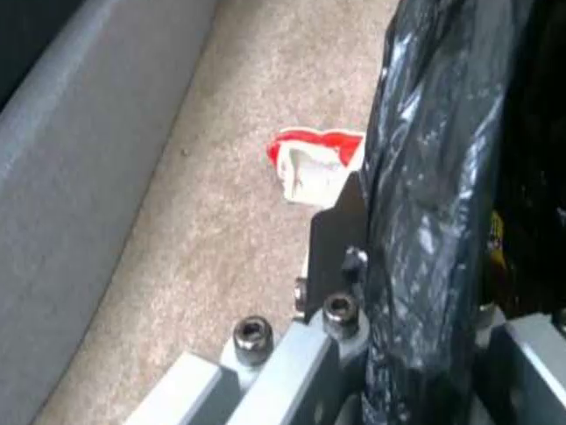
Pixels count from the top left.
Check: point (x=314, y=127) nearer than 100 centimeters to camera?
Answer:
yes
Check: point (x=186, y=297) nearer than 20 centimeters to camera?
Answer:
no
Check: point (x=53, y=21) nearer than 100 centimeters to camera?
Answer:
yes
